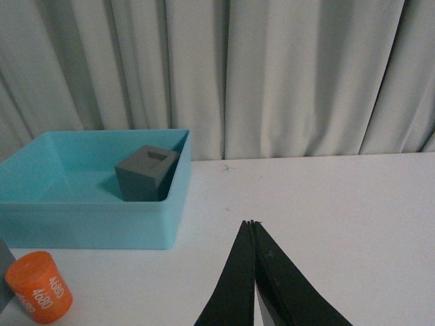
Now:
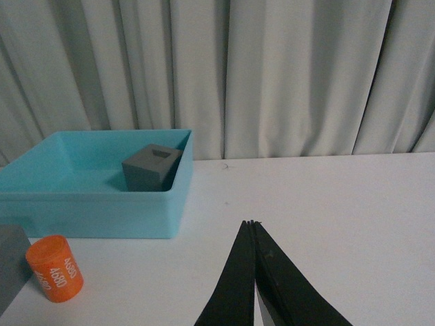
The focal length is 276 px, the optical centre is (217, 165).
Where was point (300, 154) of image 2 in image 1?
[304, 154]
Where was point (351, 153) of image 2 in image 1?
[358, 153]
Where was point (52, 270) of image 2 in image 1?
[35, 292]
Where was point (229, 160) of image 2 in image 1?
[229, 161]
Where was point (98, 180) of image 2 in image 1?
[91, 184]
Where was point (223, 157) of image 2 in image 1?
[222, 157]
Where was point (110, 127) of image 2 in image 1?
[103, 126]
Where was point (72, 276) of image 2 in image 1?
[58, 296]
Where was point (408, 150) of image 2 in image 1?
[418, 150]
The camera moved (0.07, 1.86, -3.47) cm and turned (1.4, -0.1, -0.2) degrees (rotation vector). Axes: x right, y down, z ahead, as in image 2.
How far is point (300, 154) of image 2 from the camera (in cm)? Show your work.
Match in image 1: (304, 154)
Lens distortion: small
Without the rotation = (304, 154) rotated by (-1.4, 0.1, 0.2) degrees = (304, 161)
Disparity in y = 161 − 154 = 7 px, too small to triangulate
Estimated depth ≈ 70.6 cm
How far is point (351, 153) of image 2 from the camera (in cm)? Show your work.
Match in image 1: (358, 153)
Lens distortion: small
Without the rotation = (358, 153) rotated by (-1.4, 0.1, 0.2) degrees = (359, 160)
Disparity in x = 359 − 351 = 8 px, too small to triangulate
Estimated depth ≈ 69.7 cm
